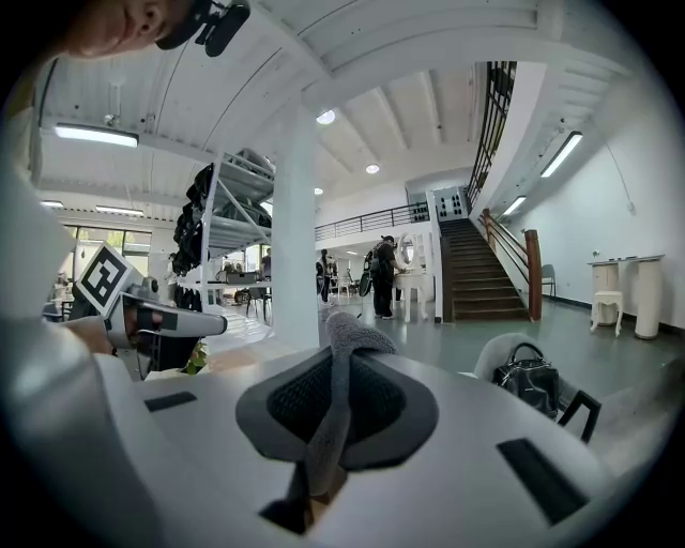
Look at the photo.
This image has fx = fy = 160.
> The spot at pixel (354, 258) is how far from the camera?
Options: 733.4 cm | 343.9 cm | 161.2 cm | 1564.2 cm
733.4 cm
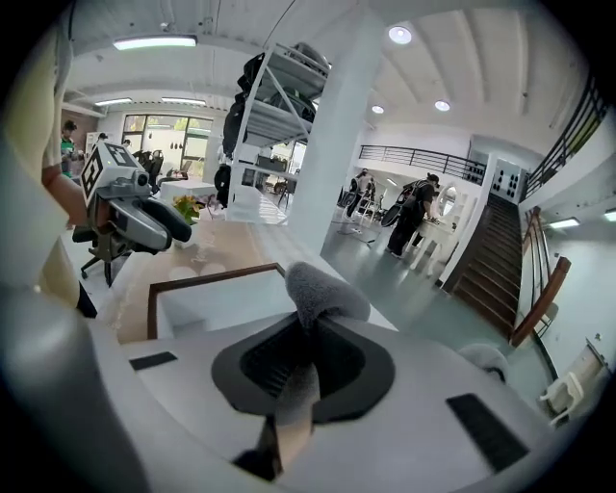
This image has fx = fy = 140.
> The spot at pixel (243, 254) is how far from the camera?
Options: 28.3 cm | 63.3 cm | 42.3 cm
42.3 cm
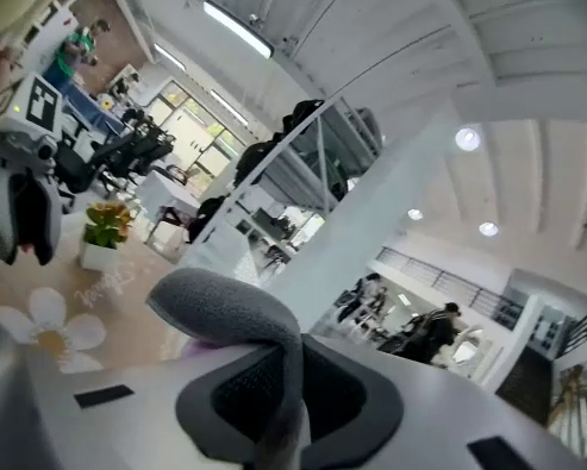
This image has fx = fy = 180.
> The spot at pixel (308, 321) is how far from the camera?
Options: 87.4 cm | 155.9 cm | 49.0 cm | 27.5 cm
87.4 cm
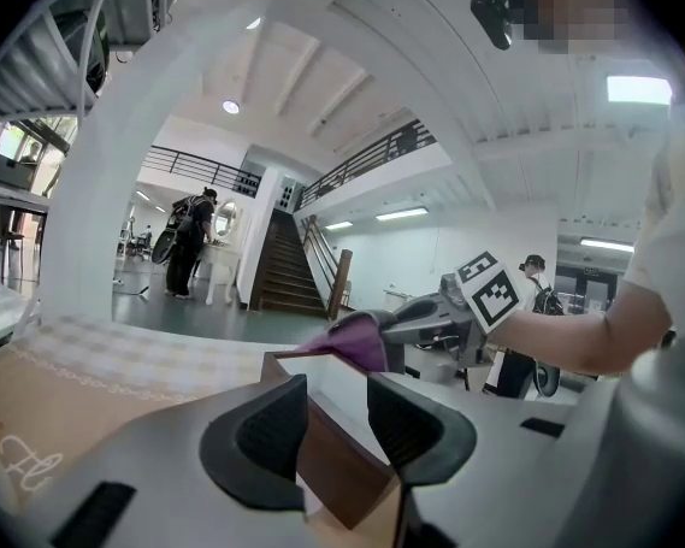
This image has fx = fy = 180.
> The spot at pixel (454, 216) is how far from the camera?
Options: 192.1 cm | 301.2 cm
301.2 cm
